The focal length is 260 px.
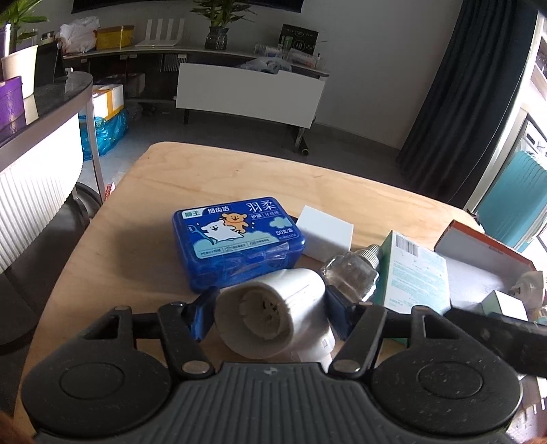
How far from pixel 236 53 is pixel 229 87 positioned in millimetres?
187

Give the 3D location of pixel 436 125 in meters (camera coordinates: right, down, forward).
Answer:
(0.839, -0.558, 1.026)

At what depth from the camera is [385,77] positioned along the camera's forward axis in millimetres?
1104

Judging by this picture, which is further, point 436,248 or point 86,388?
point 436,248

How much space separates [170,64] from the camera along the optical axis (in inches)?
39.97

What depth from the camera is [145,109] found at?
113.0 cm

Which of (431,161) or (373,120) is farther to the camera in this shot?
(373,120)

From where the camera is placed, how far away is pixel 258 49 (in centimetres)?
90.2

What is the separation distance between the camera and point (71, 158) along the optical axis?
36.1 cm

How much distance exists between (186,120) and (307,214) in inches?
46.31

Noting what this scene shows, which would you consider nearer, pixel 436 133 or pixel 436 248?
pixel 436 248

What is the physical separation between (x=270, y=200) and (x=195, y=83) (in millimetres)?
874

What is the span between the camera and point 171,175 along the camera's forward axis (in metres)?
0.250

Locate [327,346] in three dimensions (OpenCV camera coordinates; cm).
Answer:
(2.9, 5.8, 12.2)

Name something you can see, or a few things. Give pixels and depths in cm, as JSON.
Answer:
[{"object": "bottle", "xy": [352, 273], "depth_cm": 17.4}]

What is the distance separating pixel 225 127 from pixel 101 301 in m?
1.219

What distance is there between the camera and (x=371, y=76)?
1.118 meters

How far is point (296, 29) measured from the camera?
36.74 inches
